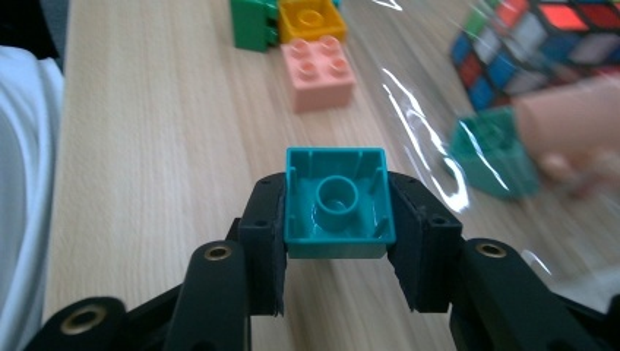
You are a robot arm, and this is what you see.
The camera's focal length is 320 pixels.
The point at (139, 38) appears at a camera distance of 187 millimeters.
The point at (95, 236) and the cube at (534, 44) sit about 204 millimeters from each other.
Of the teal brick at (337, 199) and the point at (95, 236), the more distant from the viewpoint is the point at (95, 236).
